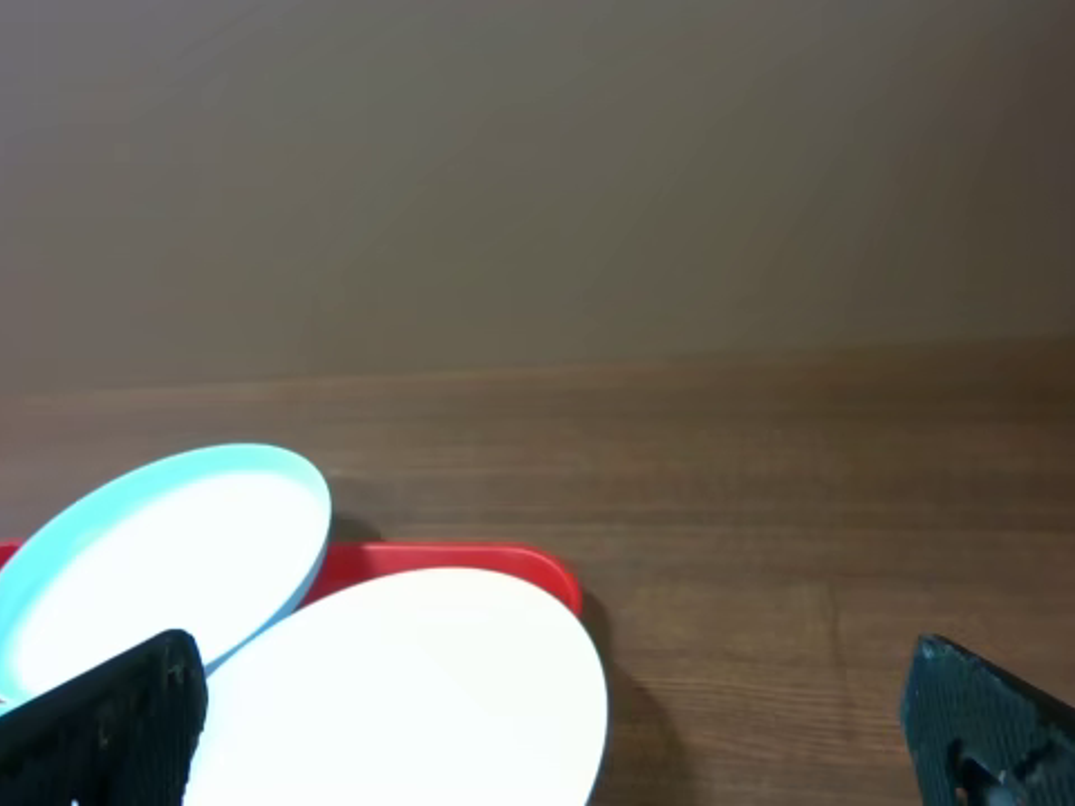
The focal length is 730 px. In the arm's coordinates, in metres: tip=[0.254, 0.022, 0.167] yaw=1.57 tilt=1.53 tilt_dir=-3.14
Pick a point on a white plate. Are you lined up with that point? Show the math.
White plate: pixel (404, 672)
Spot straight below the gripper: below the picture
Error right in the picture ~ -0.085 m
Error up in the picture ~ 0.159 m
Picture right, in the arm's axes = (cos(yaw), sin(yaw)) = (cos(1.57), sin(1.57)) = (0.001, 1.000)
Picture up, in the arm's axes = (-sin(yaw), cos(yaw)) = (-1.000, 0.001)
Move = error right * picture right + error up * picture up = -0.085 * (0.001, 1.000) + 0.159 * (-1.000, 0.001) = (-0.159, -0.085) m
New position = tip + move = (0.254, 0.022) + (-0.159, -0.085) = (0.095, -0.063) m
Length of the move = sqrt((-0.159)**2 + (-0.085)**2) = 0.180 m
Lined up (within 0.02 m)? 0.180 >= 0.02, so no
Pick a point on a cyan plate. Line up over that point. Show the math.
Cyan plate: pixel (157, 558)
Spot straight below the gripper: below the picture
Error right in the picture ~ -0.251 m
Error up in the picture ~ 0.260 m
Picture right, in the arm's axes = (cos(yaw), sin(yaw)) = (cos(1.57), sin(1.57)) = (0.001, 1.000)
Picture up, in the arm's axes = (-sin(yaw), cos(yaw)) = (-1.000, 0.001)
Move = error right * picture right + error up * picture up = -0.251 * (0.001, 1.000) + 0.260 * (-1.000, 0.001) = (-0.260, -0.251) m
New position = tip + move = (0.254, 0.022) + (-0.260, -0.251) = (-0.006, -0.229) m
Length of the move = sqrt((-0.260)**2 + (-0.251)**2) = 0.361 m
Lined up to begin with (within 0.02 m)? 0.361 >= 0.02, so no
